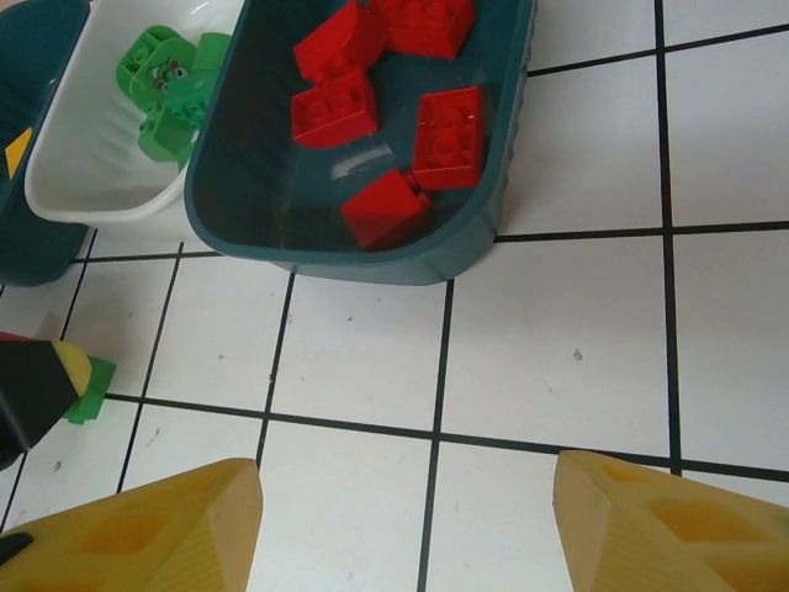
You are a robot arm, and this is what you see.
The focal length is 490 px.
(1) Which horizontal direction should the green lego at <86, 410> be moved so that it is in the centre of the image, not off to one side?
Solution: Right
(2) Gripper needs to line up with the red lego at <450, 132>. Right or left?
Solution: Right
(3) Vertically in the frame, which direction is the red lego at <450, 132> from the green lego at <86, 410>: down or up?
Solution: Up
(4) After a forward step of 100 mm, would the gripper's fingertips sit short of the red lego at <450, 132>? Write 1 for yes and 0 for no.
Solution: 1
